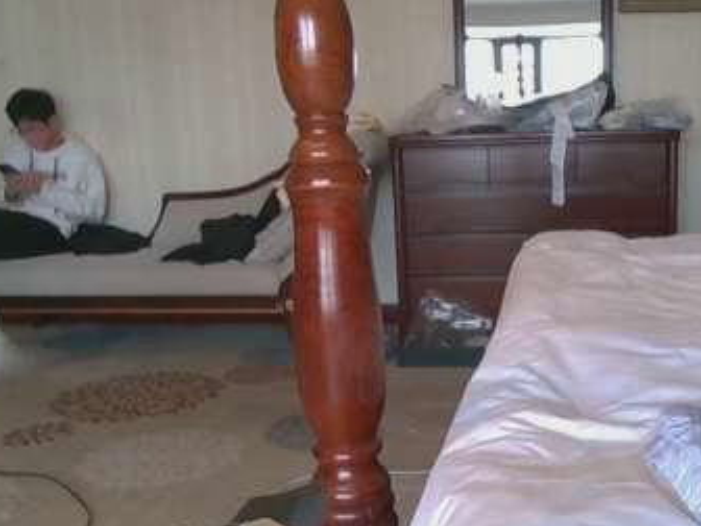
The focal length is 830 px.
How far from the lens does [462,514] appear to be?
1.721 ft

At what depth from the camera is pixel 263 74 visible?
4.023 metres

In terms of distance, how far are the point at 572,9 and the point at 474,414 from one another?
10.566 ft

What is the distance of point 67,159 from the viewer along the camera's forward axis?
13.655 feet

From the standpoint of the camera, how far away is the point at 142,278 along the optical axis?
137.89 inches

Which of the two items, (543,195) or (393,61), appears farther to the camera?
(393,61)

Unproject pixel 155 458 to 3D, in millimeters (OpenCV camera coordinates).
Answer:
(-550, 560, 2425)

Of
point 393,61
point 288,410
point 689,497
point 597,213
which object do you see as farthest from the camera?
point 393,61

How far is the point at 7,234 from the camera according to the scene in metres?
3.793

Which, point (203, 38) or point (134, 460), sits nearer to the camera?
point (134, 460)

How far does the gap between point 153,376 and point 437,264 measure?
1.208 meters

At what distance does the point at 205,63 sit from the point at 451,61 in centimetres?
117.3

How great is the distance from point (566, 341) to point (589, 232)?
101.3cm

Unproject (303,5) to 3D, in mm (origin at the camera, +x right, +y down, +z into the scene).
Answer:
(-43, -250, 830)

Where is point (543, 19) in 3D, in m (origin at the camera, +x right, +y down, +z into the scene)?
(0.858, -1.081, 3.629)

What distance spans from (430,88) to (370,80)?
286 millimetres

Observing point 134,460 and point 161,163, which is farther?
point 161,163

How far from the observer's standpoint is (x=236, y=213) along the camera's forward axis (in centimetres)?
392.6

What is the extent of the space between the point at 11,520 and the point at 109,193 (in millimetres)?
2457

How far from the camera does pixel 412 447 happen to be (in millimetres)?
2339

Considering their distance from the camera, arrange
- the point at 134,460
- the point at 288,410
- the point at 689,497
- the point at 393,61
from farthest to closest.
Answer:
the point at 393,61, the point at 288,410, the point at 134,460, the point at 689,497

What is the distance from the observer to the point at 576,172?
326.2cm

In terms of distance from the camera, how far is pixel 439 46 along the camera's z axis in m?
3.801
